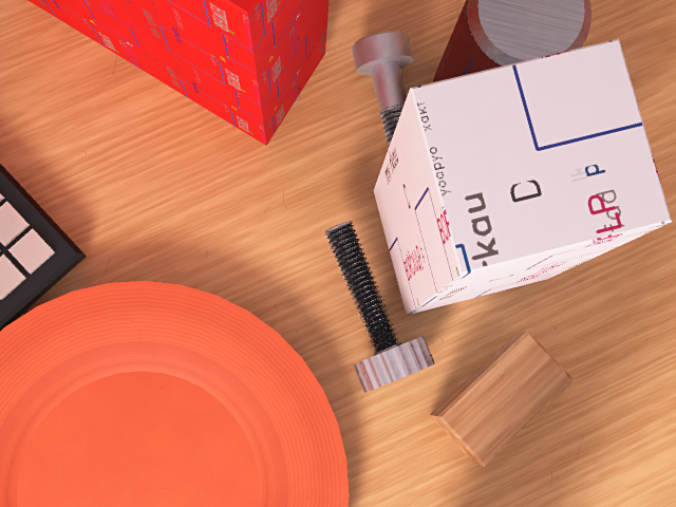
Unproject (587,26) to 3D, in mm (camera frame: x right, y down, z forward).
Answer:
(105, -95, 466)

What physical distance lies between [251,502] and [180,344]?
0.087m

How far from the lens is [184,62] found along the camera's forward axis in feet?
1.690

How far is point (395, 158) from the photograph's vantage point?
18.56 inches

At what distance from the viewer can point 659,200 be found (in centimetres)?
38.6

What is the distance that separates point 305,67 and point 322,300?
120 mm

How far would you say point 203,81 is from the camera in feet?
1.739

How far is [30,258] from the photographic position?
561 millimetres

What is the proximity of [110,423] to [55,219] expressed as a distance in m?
0.109

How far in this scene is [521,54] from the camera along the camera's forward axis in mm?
461

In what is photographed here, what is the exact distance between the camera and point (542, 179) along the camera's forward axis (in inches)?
15.18

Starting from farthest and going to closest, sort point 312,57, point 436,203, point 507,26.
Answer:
point 312,57 → point 507,26 → point 436,203

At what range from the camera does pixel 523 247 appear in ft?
1.255

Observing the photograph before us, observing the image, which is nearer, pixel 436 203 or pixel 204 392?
pixel 436 203

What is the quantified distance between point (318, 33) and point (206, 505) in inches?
9.47

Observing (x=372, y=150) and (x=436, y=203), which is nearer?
(x=436, y=203)

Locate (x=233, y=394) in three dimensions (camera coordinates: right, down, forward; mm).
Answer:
(-53, 71, 566)
